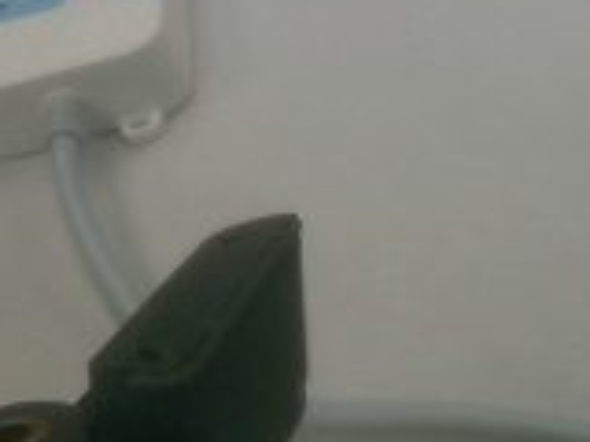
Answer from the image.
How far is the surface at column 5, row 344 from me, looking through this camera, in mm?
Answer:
Roughly 239 millimeters.
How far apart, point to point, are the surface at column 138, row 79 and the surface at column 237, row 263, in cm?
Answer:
About 18.7 centimeters, straight-line.
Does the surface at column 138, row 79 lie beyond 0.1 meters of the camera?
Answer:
yep
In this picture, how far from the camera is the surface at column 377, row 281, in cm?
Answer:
I'd estimate 21.4 centimeters.
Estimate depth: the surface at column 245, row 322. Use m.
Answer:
Close to 0.082 meters.
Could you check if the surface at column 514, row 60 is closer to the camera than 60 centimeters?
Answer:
yep
